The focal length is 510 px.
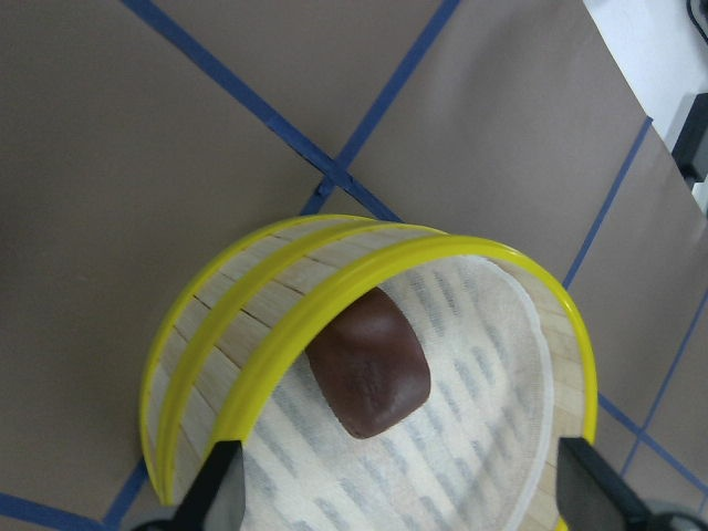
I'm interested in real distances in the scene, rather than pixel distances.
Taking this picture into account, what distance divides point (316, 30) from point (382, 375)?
0.657 feet

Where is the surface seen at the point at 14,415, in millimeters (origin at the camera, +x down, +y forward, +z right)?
(73, 246, -166)

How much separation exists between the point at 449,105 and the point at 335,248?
0.583 ft

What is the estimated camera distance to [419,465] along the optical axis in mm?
272

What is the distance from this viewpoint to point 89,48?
23.6cm

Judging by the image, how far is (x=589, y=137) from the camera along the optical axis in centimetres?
43.1

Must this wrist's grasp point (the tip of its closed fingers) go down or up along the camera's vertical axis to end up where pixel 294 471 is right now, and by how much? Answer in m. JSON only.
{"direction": "down", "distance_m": 0.036}

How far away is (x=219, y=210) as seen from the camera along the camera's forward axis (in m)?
0.28

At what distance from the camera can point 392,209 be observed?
339 millimetres

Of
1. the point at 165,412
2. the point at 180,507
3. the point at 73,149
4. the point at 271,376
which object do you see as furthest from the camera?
the point at 73,149

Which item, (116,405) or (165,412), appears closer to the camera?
(165,412)

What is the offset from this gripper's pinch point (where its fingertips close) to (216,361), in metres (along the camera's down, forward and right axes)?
(-0.021, 0.040, -0.068)

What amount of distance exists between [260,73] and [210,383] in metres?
0.17

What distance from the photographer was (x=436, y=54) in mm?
337

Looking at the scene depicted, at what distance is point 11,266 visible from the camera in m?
0.23

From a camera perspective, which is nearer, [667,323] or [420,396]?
[420,396]

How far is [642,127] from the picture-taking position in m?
0.47

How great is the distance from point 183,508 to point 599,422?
19.72 inches

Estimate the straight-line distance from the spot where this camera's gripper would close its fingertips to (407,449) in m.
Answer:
0.11

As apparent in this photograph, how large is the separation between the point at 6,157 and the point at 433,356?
22.0cm

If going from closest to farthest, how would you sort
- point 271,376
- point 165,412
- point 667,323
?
point 271,376
point 165,412
point 667,323

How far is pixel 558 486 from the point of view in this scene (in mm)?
145

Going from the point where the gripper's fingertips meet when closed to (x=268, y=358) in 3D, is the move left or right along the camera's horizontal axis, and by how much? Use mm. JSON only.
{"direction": "left", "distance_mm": 44}

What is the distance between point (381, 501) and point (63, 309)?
186 mm

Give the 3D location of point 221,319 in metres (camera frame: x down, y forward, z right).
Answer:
(0.023, 0.217, -0.058)

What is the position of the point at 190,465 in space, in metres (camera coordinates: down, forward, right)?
(0.075, 0.192, -0.063)

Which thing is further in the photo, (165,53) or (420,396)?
(165,53)
